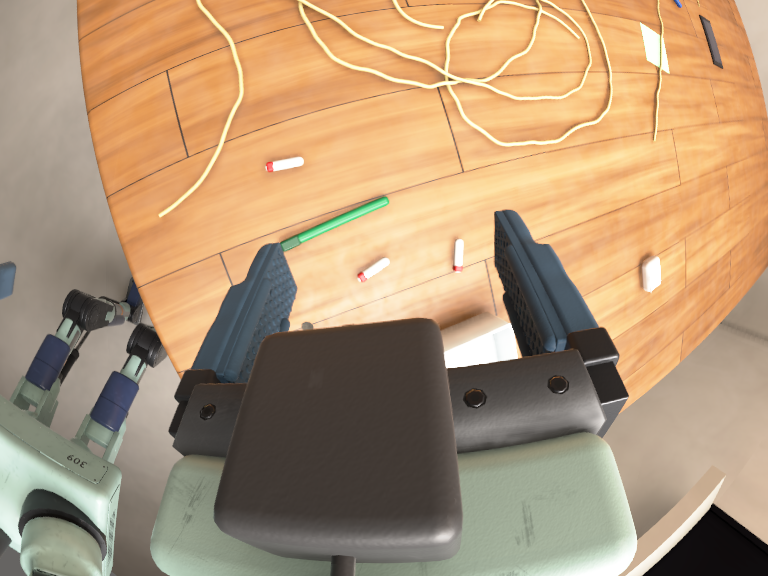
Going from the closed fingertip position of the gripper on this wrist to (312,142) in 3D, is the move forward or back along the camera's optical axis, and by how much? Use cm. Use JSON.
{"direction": "forward", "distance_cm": 22.0}

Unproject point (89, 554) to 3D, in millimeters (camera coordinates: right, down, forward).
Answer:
(-410, 371, 266)

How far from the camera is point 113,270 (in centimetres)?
97.8

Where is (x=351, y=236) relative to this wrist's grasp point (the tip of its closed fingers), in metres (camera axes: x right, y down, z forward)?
(-0.040, -0.044, 0.255)

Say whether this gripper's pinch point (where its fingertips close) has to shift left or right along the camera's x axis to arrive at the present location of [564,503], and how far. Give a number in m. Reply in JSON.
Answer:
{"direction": "right", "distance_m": 0.028}

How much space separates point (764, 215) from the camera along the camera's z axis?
2.374ft

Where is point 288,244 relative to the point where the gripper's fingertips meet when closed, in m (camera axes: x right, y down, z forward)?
(-0.109, -0.032, 0.228)

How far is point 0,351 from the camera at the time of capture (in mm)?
870

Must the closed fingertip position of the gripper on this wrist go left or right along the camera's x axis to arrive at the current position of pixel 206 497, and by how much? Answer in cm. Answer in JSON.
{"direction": "left", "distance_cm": 3.7}

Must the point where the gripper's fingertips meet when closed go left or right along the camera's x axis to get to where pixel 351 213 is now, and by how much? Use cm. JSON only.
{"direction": "left", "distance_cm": 3.9}

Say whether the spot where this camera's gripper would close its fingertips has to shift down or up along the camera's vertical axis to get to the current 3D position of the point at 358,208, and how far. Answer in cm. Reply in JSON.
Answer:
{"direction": "up", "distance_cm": 7.5}

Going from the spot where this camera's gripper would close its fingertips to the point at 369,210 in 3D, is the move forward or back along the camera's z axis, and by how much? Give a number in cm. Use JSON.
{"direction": "forward", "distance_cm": 24.3}

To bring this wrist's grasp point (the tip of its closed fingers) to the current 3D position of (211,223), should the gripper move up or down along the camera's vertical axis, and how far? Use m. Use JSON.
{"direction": "up", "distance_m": 0.058}

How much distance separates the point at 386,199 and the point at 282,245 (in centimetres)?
13.0

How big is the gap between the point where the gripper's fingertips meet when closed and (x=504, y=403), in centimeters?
10.3

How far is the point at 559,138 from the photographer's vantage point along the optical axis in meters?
0.45

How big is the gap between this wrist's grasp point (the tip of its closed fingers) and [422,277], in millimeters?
292

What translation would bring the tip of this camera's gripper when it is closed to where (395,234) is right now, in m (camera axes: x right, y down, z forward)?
(0.012, -0.048, 0.268)
